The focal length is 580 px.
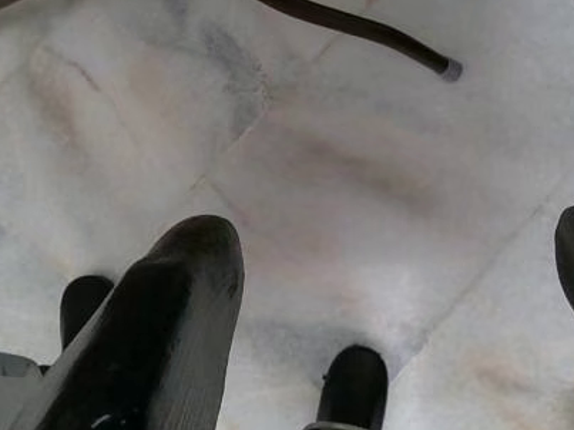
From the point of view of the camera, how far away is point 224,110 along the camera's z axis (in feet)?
2.298

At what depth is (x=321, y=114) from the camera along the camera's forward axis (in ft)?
2.253

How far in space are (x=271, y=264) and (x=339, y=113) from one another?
197 mm

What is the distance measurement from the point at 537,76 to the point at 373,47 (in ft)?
0.669

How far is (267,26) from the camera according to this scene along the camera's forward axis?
710 millimetres

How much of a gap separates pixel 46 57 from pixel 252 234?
34.5cm

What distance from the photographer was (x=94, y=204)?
0.701 meters

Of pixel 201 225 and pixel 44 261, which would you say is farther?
pixel 44 261

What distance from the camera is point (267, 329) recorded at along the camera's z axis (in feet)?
2.171

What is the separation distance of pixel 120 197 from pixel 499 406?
1.626ft

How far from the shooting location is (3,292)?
0.696 m

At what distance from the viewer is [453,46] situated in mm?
685

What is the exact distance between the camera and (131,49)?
72.5 centimetres

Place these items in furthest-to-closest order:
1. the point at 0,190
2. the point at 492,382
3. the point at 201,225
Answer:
the point at 0,190 > the point at 492,382 > the point at 201,225

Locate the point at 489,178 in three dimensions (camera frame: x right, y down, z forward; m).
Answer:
(0.239, -0.042, 0.657)

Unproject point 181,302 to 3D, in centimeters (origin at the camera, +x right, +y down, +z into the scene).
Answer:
(-1.3, 1.1, 7.2)

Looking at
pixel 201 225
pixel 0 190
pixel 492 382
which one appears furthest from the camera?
pixel 0 190

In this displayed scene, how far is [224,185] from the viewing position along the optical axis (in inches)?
27.06

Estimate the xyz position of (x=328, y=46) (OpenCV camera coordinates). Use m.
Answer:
(0.052, -0.207, 0.698)

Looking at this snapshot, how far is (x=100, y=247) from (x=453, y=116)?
44.4 centimetres

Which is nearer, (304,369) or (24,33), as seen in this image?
(304,369)

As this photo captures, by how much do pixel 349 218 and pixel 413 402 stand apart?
21.7 centimetres

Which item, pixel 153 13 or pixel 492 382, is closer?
pixel 492 382
